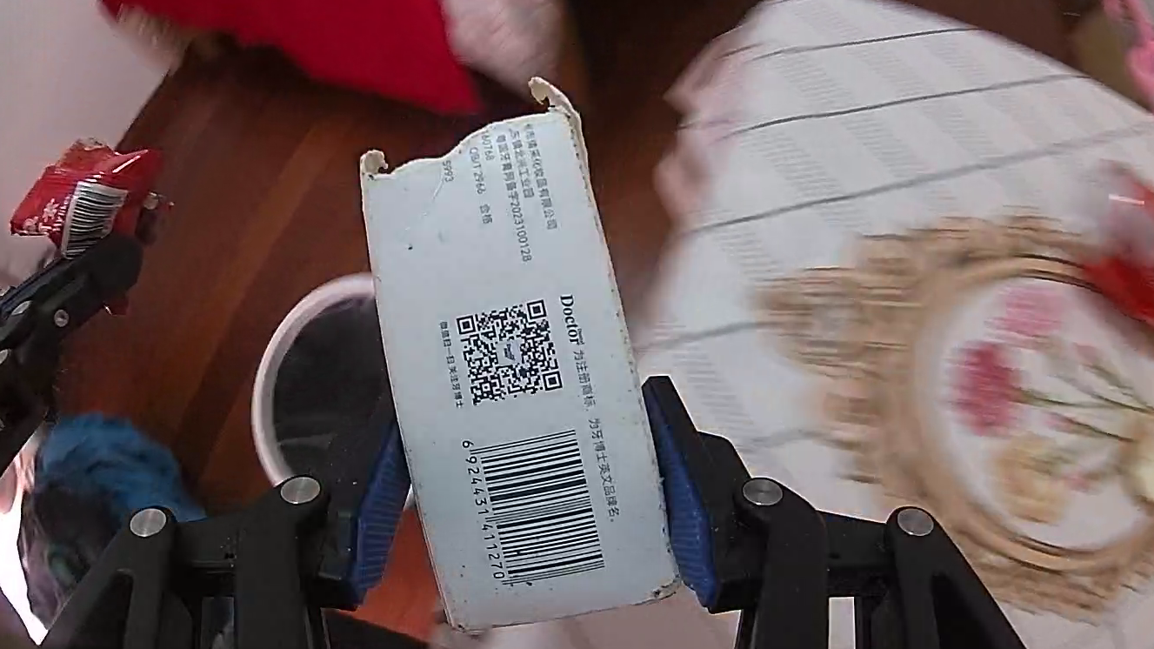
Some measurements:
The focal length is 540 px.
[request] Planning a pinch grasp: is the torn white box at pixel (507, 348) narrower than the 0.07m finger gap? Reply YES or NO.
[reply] YES
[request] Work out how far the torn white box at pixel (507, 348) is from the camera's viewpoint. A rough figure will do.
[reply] 10cm, roughly.
